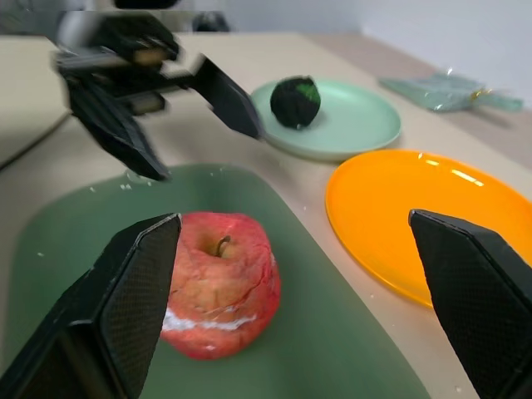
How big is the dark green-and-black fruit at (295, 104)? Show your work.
Real size ≈ 6.1 cm
Edges: (295, 76), (295, 129)
Size in the image = 129 - 76 = 53 px
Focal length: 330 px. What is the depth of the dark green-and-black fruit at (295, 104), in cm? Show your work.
Depth = focal length × real size / size in the image = 330 × 6.1 / 53 = 38.0 cm
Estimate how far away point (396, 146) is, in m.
0.401
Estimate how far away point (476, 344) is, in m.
0.070
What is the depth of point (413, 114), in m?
0.479
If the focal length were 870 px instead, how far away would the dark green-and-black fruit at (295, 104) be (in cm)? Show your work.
Depth = focal length × real size / size in the image = 870 × 6.1 / 53 = 100.1 cm
